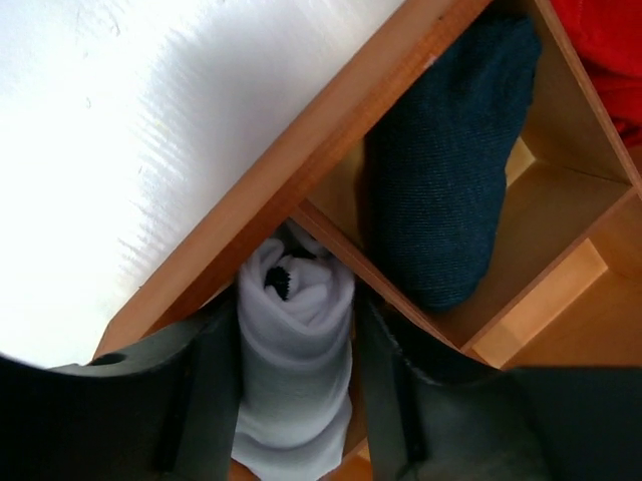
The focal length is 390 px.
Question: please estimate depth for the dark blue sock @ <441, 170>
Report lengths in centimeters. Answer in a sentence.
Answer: In camera coordinates, the dark blue sock @ <441, 170> has a depth of 12.4 centimeters.

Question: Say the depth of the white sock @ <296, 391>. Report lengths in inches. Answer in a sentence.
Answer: Relative to the camera, the white sock @ <296, 391> sits at a depth of 4.9 inches.

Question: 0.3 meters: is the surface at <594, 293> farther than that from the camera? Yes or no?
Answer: No.

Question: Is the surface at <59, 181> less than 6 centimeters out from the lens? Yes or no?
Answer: No.

